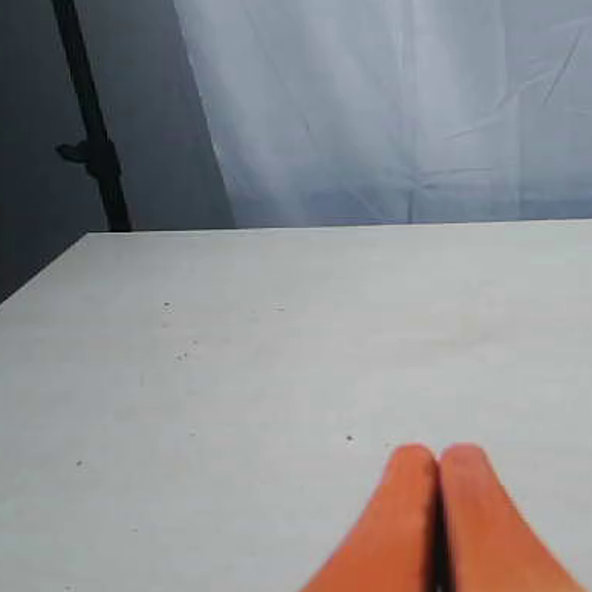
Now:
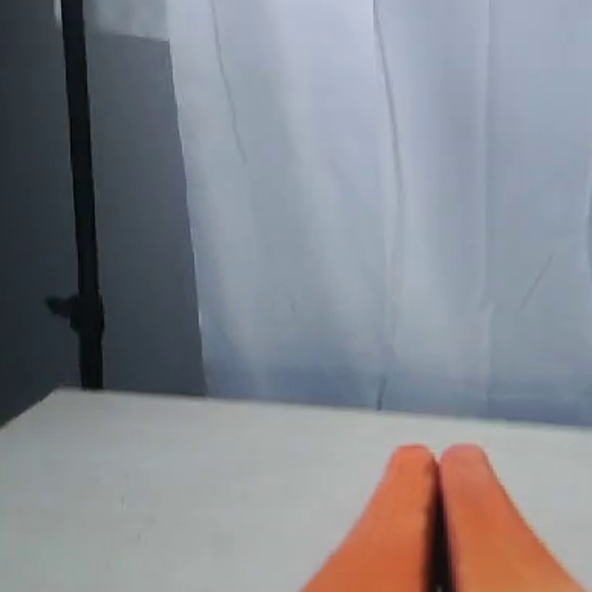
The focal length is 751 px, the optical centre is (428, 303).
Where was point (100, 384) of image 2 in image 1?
[126, 224]
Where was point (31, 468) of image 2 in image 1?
[74, 310]
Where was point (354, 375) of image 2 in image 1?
[380, 191]
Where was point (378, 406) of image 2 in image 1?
[408, 220]
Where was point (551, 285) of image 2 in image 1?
[578, 67]
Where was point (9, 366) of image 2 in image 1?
[38, 220]
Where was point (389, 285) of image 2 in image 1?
[404, 89]
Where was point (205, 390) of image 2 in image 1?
[233, 224]
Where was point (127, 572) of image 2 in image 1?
[182, 391]
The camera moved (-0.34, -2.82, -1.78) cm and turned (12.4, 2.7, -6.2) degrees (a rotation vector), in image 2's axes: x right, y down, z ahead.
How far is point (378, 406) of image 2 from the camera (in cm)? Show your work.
Match in image 1: (408, 220)
Lens distortion: small
Without the rotation = (408, 220) rotated by (-12.4, -2.7, 6.2) degrees = (373, 379)
Parallax in y = 379 − 406 = -27 px
Pixels from centre = 379 − 303 = 76 px
Depth = (focal length × move down − pixels from centre × move ahead) ÷ parallax = (751 × (-2.82) − 76 × (-1.78)) ÷ (-27) = (-2117.82 − (-135.28)) ÷ (-27) = -1982.54 ÷ (-27) = 73.4 cm
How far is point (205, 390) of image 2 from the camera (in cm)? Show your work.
Match in image 1: (233, 224)
Lens distortion: small
Without the rotation = (233, 224) rotated by (-12.4, -2.7, 6.2) degrees = (196, 364)
Parallax in y = 364 − 390 = -26 px
Pixels from centre = 364 − 303 = 61 px
Depth = (focal length × move down − pixels from centre × move ahead) ÷ parallax = (751 × (-2.82) − 61 × (-1.78)) ÷ (-26) = (-2117.82 − (-108.58)) ÷ (-26) = -2009.24 ÷ (-26) = 77.3 cm
